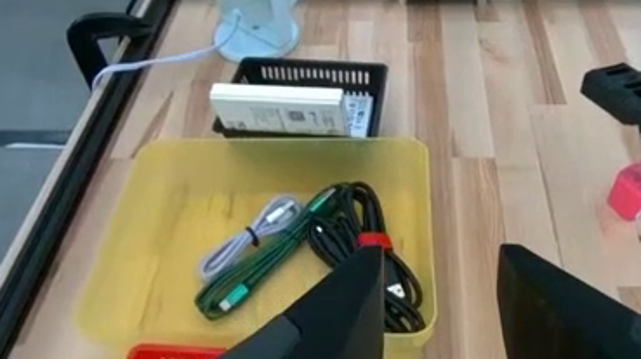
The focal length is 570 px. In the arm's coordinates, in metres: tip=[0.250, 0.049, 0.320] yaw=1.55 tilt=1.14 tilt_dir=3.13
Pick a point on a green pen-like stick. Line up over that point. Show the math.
Green pen-like stick: pixel (249, 273)
Where the gripper would land: below the picture
Gap right in the picture ≈ -0.141 m
Gap up in the picture ≈ 0.211 m
Picture right, in the arm's axes = (cos(yaw), sin(yaw)) = (cos(1.55), sin(1.55)) = (0.021, 1.000)
Picture up, in the arm's axes = (-sin(yaw), cos(yaw)) = (-1.000, 0.021)
Move = gap right × picture right + gap up × picture up = -0.141 × (0.021, 1.000) + 0.211 × (-1.000, 0.021) = (-0.214, -0.137) m
New position = tip + move = (0.250, 0.049) + (-0.214, -0.137) = (0.036, -0.088) m
Distance to move = √((-0.214)² + (-0.137)²) = 0.254 m
Already lined up (within 0.02 m)? 0.254 ≥ 0.02, so no
